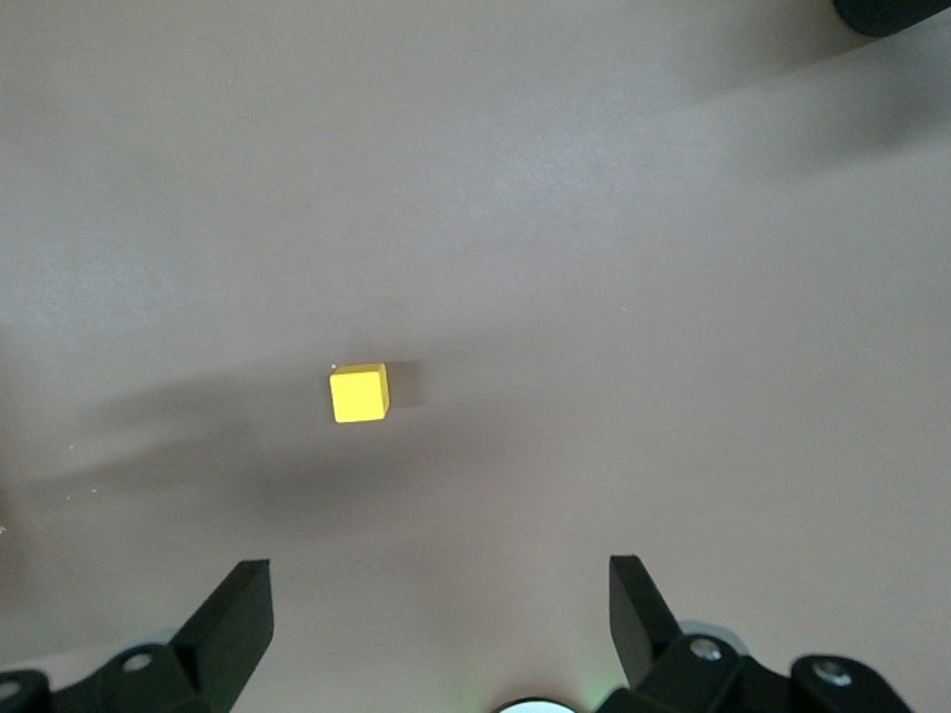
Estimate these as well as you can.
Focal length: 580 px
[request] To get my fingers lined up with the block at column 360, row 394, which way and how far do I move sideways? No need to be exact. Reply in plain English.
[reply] For the block at column 360, row 394: 10 cm left.
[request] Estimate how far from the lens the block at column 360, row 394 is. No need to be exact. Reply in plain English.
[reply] The block at column 360, row 394 sits about 56 cm away.
